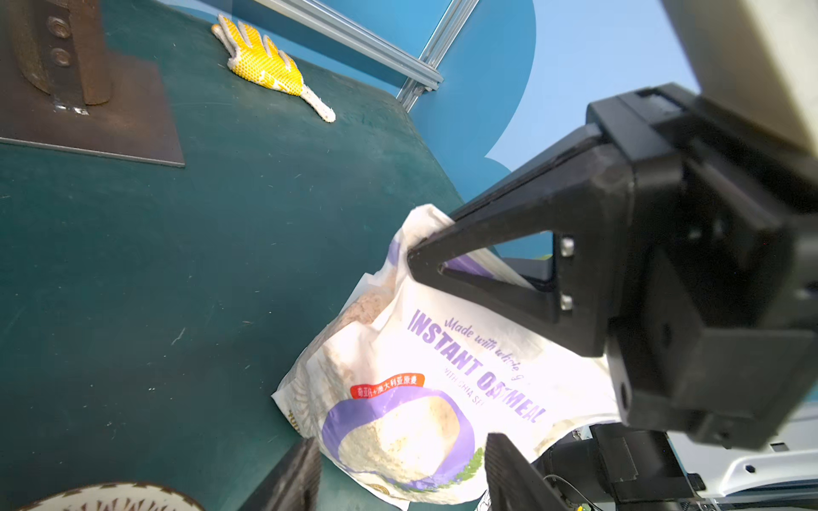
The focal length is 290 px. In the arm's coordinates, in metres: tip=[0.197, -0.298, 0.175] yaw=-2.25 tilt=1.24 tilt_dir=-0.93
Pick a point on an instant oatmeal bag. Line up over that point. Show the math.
Instant oatmeal bag: pixel (443, 354)
Spot straight below the gripper: (265, 483)
Gap right in the image ≈ 0.032 m
Gap up in the image ≈ 0.040 m
Image right, in the arm's axes = (cos(yaw), sin(yaw)) = (cos(-2.25), sin(-2.25)) = (-0.628, -0.778)
Image up, in the arm's axes = (-sin(yaw), cos(yaw)) = (0.778, -0.628)
Move = gap right · image right + gap up · image up = 0.032 · (-0.628, -0.778) + 0.040 · (0.778, -0.628) = (0.011, -0.050) m
Target = tip + move = (0.197, -0.298) + (0.011, -0.050) = (0.208, -0.348) m
Length of the move = √(0.011² + (-0.050)²) = 0.051 m
Lined up to begin with (within 0.02 m)? 0.051 ≥ 0.02, so no
